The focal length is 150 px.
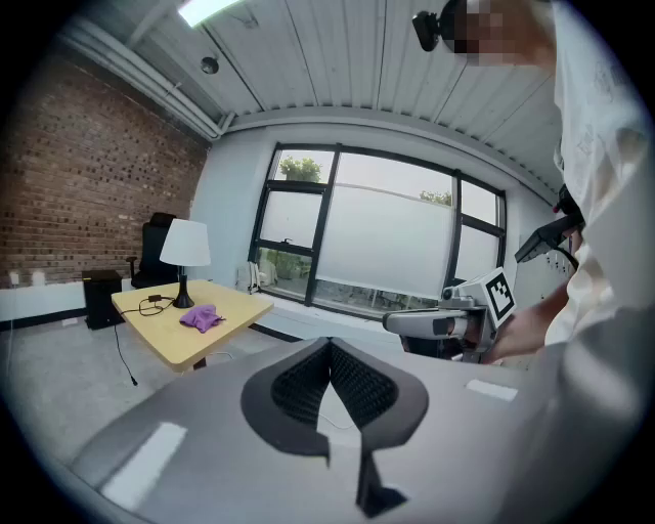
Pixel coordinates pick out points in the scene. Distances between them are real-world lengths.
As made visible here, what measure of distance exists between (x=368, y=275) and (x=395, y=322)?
1.698m

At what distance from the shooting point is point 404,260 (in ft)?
5.713

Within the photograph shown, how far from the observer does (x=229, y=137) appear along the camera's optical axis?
1.801m

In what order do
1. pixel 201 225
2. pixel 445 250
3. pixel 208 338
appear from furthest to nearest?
pixel 445 250 → pixel 201 225 → pixel 208 338

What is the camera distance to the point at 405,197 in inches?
68.05

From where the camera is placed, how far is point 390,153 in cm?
173.1

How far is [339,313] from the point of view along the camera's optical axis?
181.9 centimetres

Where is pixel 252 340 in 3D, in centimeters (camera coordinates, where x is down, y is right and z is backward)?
(86.8, -80.7, -148.8)

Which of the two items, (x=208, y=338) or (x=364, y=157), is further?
(x=364, y=157)

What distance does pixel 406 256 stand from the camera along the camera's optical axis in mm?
1737

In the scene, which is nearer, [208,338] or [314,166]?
[208,338]

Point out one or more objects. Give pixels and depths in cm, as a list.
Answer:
- lamp (185, 253): 45.0 cm

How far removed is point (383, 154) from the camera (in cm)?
174.7

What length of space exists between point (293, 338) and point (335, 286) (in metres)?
0.793

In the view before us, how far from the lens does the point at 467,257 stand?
1.586 metres

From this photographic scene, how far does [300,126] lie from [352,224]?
1486mm

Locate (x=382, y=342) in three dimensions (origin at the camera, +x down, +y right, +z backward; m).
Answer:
(0.859, 0.595, -1.469)

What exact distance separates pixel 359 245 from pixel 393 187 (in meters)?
0.864
